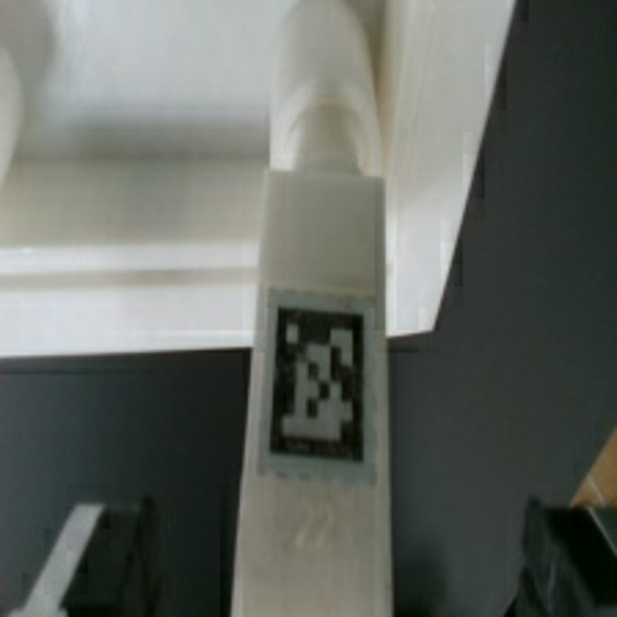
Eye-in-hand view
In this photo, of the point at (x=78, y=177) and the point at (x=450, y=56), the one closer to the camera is the point at (x=450, y=56).
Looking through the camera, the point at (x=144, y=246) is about 144 mm away.
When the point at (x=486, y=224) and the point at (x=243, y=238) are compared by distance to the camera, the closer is the point at (x=243, y=238).
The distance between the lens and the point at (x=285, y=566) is 89 mm.
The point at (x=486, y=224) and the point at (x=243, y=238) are 105 mm apart.
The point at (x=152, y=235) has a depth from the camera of 145 mm.
